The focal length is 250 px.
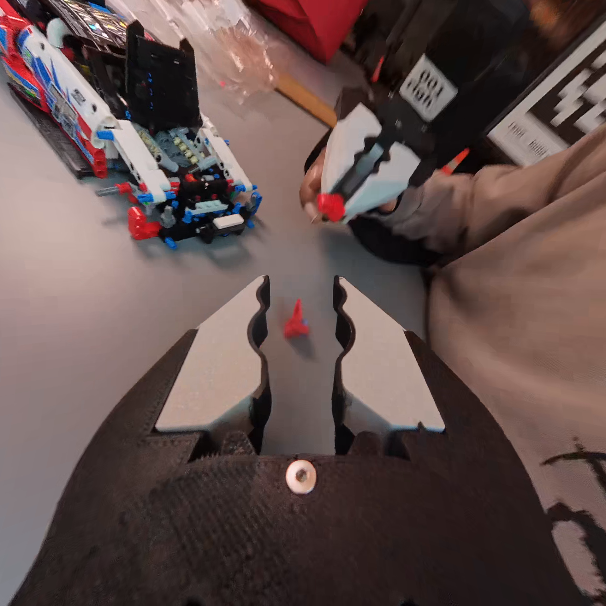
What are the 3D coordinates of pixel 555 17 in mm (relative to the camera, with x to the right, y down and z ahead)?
(3861, -4368, 3890)

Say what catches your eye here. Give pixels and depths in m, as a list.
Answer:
- red bag [308, 23]: 0.689 m

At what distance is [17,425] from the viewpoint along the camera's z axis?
108 millimetres

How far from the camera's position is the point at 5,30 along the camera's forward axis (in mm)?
173

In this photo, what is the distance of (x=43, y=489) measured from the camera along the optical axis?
0.337 feet

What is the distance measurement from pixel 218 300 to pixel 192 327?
3.0 centimetres

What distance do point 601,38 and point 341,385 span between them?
35.18 inches

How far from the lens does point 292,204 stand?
314 millimetres

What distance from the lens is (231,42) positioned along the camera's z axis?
0.374 m

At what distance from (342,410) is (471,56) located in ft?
0.836

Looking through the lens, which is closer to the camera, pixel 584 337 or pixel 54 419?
pixel 54 419

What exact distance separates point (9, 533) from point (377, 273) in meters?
0.329

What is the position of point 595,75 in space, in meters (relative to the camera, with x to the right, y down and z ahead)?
(0.583, -0.454, 0.507)

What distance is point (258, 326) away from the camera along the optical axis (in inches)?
3.97

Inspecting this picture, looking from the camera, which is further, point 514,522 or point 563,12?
point 563,12

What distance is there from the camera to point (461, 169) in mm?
1180

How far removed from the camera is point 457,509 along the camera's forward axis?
0.046 metres

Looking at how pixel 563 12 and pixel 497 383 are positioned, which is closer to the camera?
pixel 497 383
